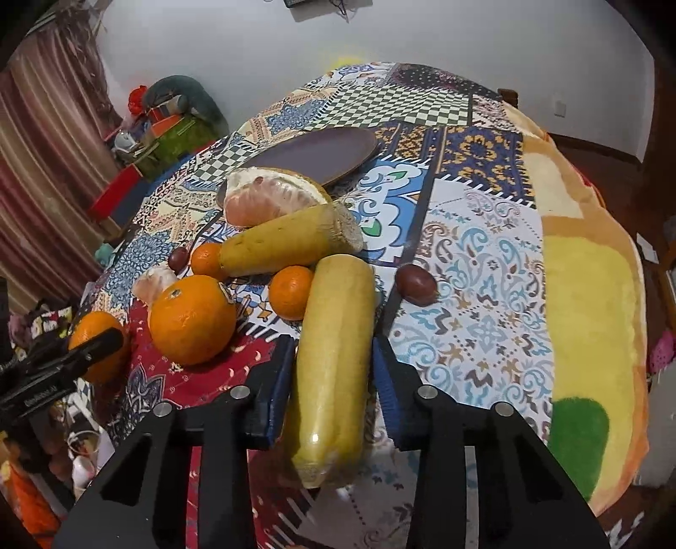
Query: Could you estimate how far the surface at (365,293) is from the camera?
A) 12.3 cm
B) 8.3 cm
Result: A) 12.3 cm
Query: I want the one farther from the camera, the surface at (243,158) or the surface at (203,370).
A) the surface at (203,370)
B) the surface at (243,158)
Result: B) the surface at (243,158)
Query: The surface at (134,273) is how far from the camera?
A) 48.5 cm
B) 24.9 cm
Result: B) 24.9 cm
